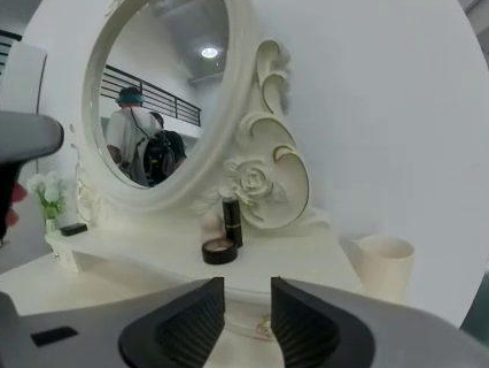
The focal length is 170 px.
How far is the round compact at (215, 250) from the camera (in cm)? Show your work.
Real size ≈ 4.3 cm
Opposite edges: (203, 252), (236, 249)
Size in pixels = √((236 − 203)² + (252 − 249)²) = 33 px
Distance = focal length × real size / size in pixels = 170 × 4.3 / 33 = 22.2 cm
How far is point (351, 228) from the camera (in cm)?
28.8
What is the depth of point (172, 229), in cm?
33.4
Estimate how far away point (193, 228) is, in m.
0.319
